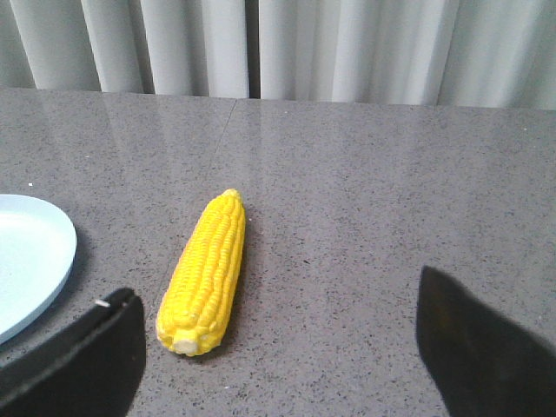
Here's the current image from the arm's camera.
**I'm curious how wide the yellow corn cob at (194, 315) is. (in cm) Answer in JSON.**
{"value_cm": 4.8}

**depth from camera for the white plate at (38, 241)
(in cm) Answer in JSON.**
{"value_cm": 40.0}

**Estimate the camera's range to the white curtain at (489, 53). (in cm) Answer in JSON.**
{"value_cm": 63.9}

